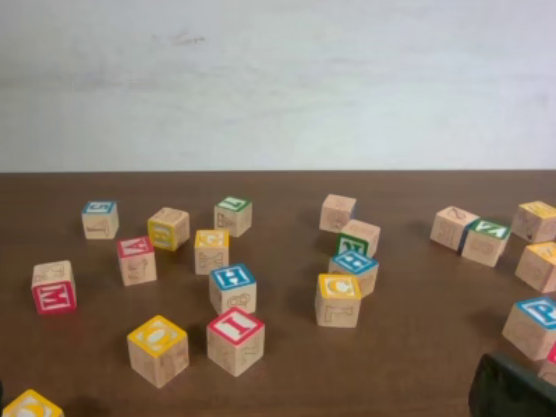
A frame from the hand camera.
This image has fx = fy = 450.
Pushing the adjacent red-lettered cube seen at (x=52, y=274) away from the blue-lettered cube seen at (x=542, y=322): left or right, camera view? left
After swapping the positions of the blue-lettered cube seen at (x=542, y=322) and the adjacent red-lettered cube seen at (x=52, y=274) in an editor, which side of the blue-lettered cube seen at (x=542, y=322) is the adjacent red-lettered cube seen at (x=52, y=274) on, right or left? right
